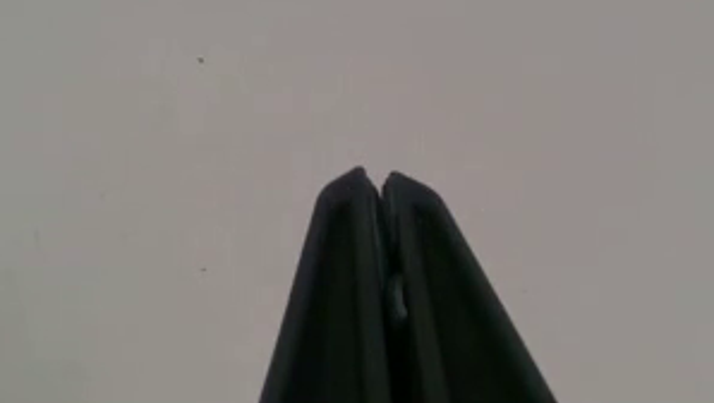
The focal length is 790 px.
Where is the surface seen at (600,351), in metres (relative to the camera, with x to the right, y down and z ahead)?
(0.098, 0.061, 0.320)

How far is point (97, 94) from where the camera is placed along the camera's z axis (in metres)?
0.407

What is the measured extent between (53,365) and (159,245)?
0.069 meters

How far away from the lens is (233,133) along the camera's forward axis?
0.392 metres

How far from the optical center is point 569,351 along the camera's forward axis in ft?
1.049

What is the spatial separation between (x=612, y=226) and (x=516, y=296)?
0.207 feet

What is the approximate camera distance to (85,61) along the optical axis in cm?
42.6

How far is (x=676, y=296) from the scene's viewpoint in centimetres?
33.9

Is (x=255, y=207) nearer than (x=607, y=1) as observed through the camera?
Yes

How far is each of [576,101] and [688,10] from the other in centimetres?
11.9

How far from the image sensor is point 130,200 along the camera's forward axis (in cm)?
36.0

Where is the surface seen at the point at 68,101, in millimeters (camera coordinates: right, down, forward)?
(-151, -52, 403)

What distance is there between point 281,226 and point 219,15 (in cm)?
16.5

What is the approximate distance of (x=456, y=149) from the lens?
0.391 meters

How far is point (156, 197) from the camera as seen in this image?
1.186 feet

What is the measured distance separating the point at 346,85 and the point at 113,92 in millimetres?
123

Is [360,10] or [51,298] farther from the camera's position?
[360,10]

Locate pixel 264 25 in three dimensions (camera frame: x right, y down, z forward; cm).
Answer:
(-5.4, -10.1, 45.1)

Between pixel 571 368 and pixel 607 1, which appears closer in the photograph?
pixel 571 368

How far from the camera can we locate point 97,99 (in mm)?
405

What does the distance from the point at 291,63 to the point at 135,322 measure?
177mm
